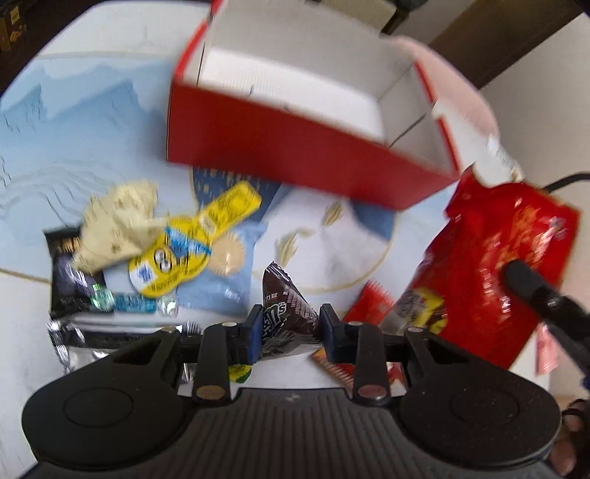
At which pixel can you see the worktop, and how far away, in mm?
(332, 251), 279 mm

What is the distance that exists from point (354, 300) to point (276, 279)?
153 millimetres

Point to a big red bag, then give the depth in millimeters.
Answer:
(498, 269), 137 millimeters

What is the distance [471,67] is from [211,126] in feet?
8.75

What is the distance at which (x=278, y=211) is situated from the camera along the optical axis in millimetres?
268

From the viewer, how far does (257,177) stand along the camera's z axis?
264mm

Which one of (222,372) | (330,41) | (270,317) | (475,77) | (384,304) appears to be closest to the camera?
(222,372)

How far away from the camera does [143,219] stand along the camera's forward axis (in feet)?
0.54

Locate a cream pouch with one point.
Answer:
[118, 225]

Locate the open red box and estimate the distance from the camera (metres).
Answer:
(295, 155), 0.223 metres

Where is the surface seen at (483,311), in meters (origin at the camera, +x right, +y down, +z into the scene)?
(0.120, 0.041, 0.138)

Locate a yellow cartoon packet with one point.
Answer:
(184, 247)

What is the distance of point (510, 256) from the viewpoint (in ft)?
0.44

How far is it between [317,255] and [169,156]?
0.560 feet

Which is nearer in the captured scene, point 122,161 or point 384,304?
point 122,161

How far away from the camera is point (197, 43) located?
16.2cm

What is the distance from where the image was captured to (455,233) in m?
0.16

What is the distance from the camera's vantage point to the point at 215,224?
0.689ft

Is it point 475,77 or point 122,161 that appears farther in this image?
point 475,77

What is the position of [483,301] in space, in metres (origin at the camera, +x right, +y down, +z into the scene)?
(0.120, 0.035, 0.139)

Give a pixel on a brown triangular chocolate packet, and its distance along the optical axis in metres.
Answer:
(284, 313), 0.135 metres

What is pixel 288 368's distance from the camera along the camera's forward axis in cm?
22.7

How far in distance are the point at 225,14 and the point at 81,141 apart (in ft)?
0.74
